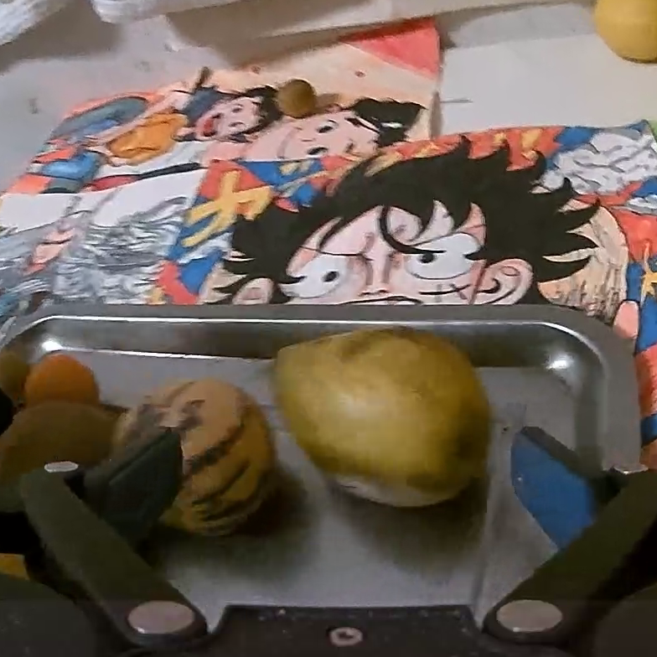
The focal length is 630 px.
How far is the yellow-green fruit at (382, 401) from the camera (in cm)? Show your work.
Physical size ≈ 5.0 cm
Opposite edges: (378, 330), (389, 504)
Size in the image = √((389 - 378)² + (504 - 330)²) = 174 px
Distance from the camera = focal length × physical size / size in the image = 630 × 5.0 / 174 = 18.1 cm
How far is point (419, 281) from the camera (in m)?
0.27
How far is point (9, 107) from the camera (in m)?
0.57
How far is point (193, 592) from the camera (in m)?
0.18
